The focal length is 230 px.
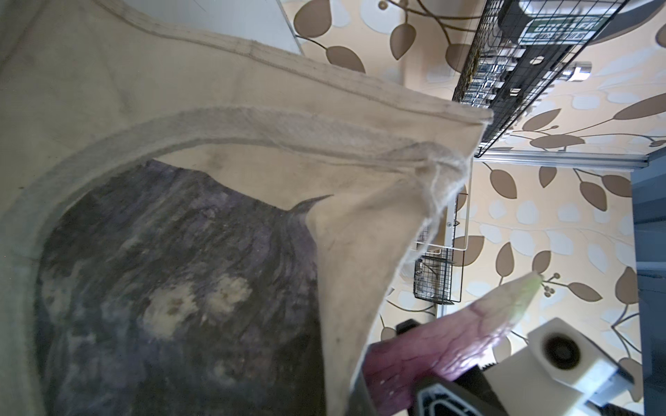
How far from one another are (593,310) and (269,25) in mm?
1117

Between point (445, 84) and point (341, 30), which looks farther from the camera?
point (445, 84)

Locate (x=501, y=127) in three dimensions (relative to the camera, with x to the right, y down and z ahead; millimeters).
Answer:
(301, -135, 413)

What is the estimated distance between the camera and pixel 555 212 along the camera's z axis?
779 mm

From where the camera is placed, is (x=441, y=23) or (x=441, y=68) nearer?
(x=441, y=23)

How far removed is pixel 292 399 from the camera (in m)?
0.061

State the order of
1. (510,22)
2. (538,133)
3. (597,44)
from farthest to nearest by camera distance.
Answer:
(538,133)
(597,44)
(510,22)

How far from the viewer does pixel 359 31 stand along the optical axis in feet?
1.563

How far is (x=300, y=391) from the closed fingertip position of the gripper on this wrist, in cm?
3.3

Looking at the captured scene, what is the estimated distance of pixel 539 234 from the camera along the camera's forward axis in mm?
777

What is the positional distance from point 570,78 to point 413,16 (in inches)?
10.53

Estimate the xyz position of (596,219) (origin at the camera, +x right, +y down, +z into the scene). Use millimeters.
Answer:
(851, 32, 747)

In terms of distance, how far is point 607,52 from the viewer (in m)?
0.437

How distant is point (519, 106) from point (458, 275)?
59.1 centimetres

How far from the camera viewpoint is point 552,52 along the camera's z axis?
0.276 m

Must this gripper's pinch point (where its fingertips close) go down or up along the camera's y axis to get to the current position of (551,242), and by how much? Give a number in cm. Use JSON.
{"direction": "down", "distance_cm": 5.4}

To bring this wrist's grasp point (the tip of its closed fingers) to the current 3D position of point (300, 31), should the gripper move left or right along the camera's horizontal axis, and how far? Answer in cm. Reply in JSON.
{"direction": "left", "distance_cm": 7.1}

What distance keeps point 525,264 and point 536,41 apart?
2.422 ft

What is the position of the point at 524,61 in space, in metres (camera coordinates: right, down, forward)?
(0.244, -0.176, 0.295)

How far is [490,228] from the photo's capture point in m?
0.813

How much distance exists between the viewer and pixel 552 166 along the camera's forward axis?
806 millimetres

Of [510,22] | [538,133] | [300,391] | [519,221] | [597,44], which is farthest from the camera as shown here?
[519,221]

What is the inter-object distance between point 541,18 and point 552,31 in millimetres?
23

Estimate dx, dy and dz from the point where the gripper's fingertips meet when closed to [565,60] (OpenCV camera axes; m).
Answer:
(0.283, -0.220, 0.188)

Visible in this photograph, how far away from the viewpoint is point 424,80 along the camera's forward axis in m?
0.571

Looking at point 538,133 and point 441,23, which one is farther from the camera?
point 538,133

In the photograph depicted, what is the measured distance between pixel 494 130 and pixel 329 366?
0.492 meters
